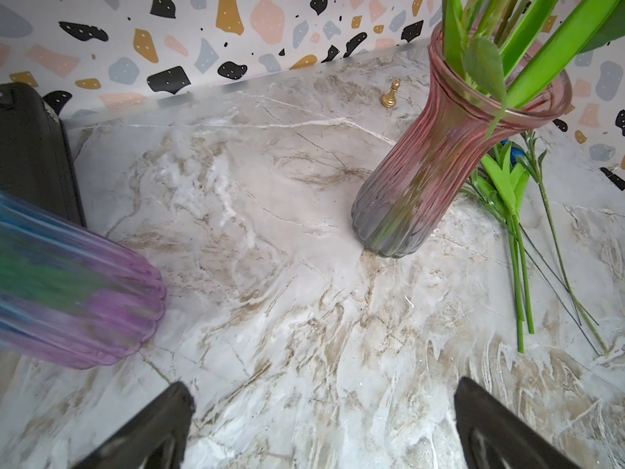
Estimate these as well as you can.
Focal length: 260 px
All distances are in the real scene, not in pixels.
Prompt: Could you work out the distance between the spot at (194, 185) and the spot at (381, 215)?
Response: 242 mm

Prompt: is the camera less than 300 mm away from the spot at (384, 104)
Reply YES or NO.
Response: NO

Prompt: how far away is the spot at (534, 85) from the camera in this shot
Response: 166 mm

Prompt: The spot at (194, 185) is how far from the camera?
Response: 352 mm

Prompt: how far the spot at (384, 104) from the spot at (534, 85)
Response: 327 mm

